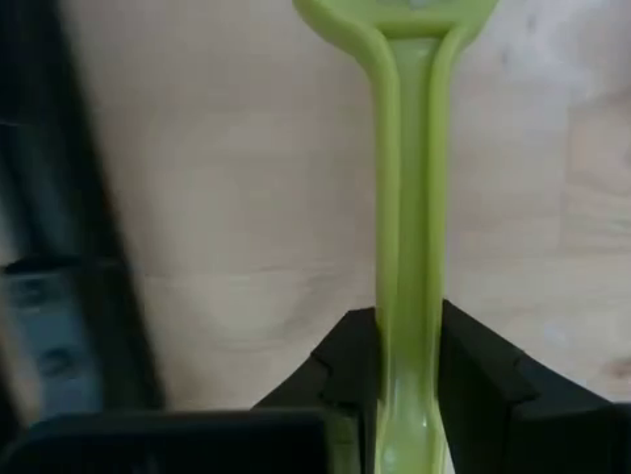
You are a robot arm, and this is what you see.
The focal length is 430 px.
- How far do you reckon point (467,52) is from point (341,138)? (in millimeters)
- approx. 39 millimeters
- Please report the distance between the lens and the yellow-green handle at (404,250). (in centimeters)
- approx. 8.5 centimeters
